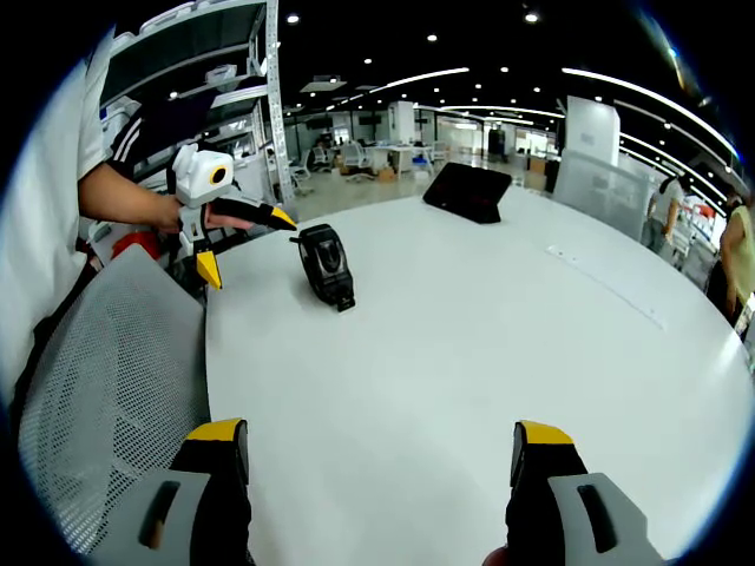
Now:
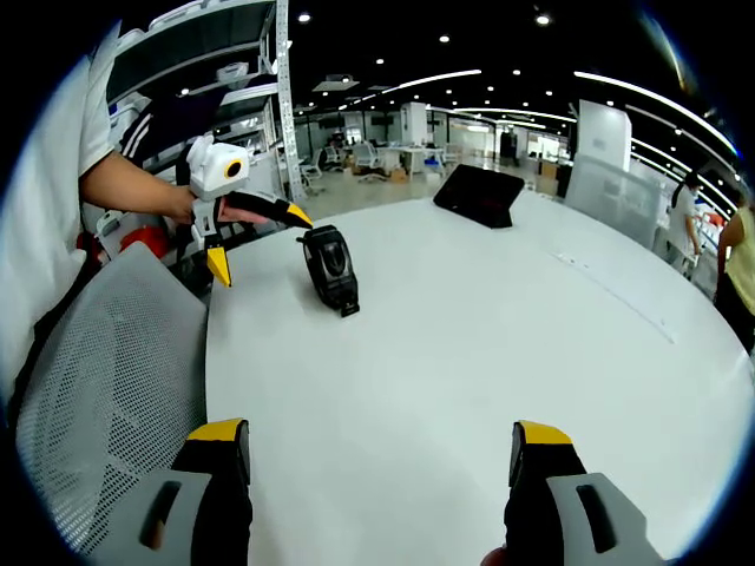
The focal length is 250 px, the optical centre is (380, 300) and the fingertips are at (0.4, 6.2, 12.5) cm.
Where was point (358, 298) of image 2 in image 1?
[353, 294]
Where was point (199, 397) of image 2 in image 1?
[202, 398]
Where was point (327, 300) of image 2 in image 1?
[323, 296]
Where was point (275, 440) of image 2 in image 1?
[272, 439]
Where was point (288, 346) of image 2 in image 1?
[286, 342]
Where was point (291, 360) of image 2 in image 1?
[291, 355]
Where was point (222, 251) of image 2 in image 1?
[211, 255]
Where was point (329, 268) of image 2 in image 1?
[325, 265]
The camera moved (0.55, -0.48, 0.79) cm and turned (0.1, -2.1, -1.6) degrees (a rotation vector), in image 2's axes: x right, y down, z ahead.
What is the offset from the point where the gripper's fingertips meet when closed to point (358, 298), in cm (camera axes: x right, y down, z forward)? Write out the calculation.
Match in image 1: (353, 294)
Lens distortion: small
Corrected for the turn = (353, 294) rotated by (-0.1, 2.1, 1.6) degrees = (362, 294)
Disparity in x = 362 - 358 = 4 px, too small to triangulate
Depth ~ 29.2 cm
Right of the camera = (x - centre x) * depth / focal length = (358 - 380) * 29.2 / 250 = -2.6 cm
Down from the camera = (y - centre y) * depth / focal length = (298 - 300) * 29.2 / 250 = -0.2 cm
Offset = (right, down, depth) - fingertips = (-2.6, -0.2, 29.2) - (0.4, 6.2, 12.5) = (-3.0, -6.4, 16.7) cm
Between the fingers? no
